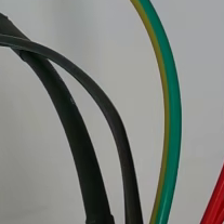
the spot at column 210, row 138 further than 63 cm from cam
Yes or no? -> no
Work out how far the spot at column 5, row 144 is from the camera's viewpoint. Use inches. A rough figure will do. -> 10
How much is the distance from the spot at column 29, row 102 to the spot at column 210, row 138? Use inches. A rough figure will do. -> 5
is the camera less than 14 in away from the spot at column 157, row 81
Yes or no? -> yes
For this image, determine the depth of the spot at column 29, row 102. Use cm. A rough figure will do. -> 26
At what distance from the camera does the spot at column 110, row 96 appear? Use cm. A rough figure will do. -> 27
